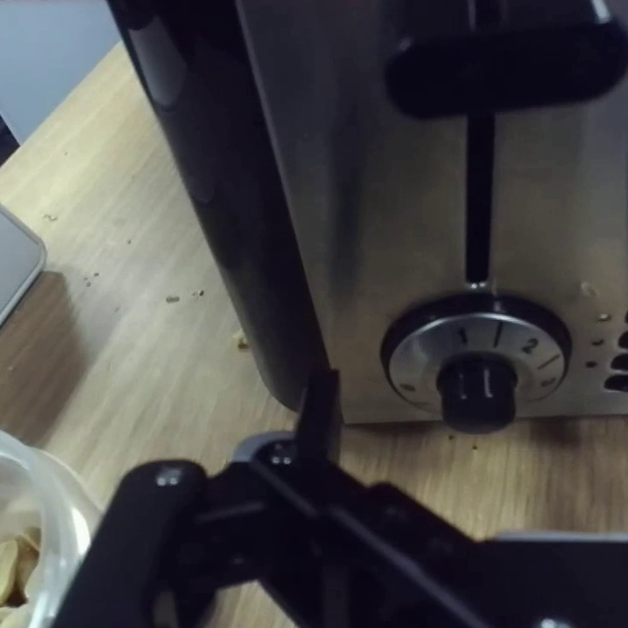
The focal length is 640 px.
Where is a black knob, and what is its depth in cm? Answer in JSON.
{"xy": [479, 393], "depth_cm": 16.0}
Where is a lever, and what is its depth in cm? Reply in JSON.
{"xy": [507, 69], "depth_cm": 10.6}
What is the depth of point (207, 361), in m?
0.24
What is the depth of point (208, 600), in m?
0.11
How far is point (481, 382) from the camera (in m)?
0.16
